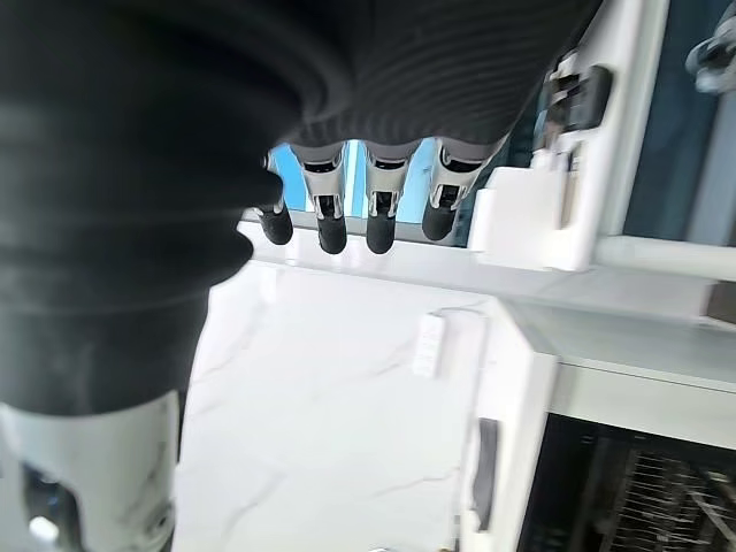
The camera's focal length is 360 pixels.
Query: how far away is the surface at (x=484, y=242) from the camera in this shot
Don't use digits.
Result: Eighty-one centimetres.
Query: The surface at (x=319, y=130) is how far from the camera? Don't use digits.
Result: Nine centimetres.
Query: How far from the camera would you say the surface at (x=73, y=228) is? Don't use digits.
Result: Five centimetres.
Query: Next, the distance between the surface at (x=530, y=418) and the surface at (x=666, y=466). Don't use digits.
Result: Twenty-six centimetres.
Query: Given the surface at (x=40, y=504) and the surface at (x=530, y=418), return the one farther from the camera.
Result: The surface at (x=530, y=418).
Query: From this vantage point, how far off is the surface at (x=127, y=516)? Don't use digits.
Result: Six centimetres.
Query: From where this photo was taken, how far away is the surface at (x=666, y=466)? Don't use digits.
Result: Sixty-five centimetres.
Query: How far apart are the surface at (x=319, y=130) and the surface at (x=40, y=504) in real space, point to point? Don't use digits.
Result: Nine centimetres.
